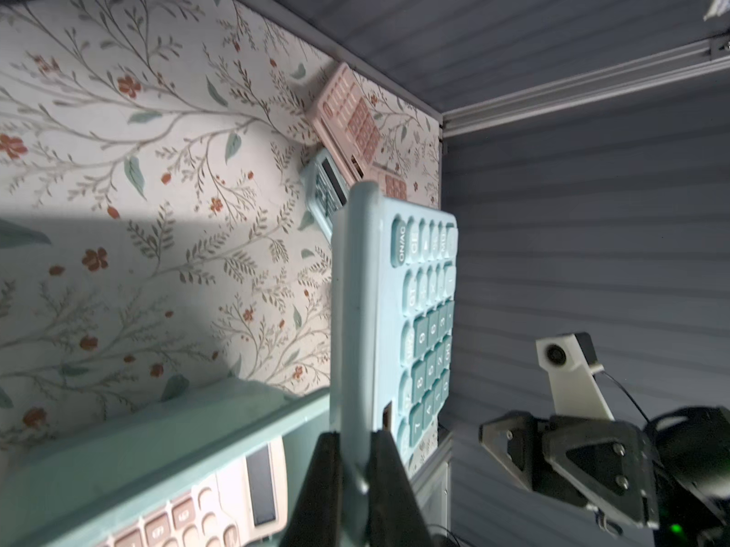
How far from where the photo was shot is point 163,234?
0.26m

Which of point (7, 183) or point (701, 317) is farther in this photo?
point (701, 317)

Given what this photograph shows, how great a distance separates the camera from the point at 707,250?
51.3cm

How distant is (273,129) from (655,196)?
2.055 feet

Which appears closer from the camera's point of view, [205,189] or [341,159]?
[205,189]

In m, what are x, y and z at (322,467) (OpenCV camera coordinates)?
(-0.011, 0.046, 0.077)

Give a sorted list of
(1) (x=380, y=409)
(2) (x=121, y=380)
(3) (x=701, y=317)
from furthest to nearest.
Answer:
1. (3) (x=701, y=317)
2. (2) (x=121, y=380)
3. (1) (x=380, y=409)

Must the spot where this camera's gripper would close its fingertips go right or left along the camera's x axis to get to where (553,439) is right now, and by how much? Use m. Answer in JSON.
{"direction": "right", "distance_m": 0.146}

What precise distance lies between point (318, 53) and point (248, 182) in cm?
19.5

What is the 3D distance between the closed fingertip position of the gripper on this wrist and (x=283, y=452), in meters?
0.20

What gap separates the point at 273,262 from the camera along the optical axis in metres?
0.35

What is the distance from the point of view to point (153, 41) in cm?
24.7

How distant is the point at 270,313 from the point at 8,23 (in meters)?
0.28

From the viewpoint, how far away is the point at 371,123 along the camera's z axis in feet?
1.50

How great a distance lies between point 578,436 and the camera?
244mm

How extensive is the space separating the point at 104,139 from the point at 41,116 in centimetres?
3.5

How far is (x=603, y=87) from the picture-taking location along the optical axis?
555 millimetres

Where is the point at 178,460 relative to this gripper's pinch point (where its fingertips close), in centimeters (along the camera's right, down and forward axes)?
(-9.4, 4.2, 6.2)

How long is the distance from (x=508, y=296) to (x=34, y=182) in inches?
29.11

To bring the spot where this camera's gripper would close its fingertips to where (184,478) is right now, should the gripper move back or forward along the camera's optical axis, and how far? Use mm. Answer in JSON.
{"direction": "forward", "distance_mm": 54}

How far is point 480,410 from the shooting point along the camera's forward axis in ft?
2.47

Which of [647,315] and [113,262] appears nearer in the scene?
[113,262]

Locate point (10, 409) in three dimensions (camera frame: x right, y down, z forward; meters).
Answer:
(-0.239, 0.086, 0.194)

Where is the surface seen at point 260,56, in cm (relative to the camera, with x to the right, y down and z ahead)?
(-11.4, -21.9, 32.5)

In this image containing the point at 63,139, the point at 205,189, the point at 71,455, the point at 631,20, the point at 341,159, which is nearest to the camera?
the point at 71,455

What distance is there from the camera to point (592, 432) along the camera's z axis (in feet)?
0.81

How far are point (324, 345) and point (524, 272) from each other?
1.553ft
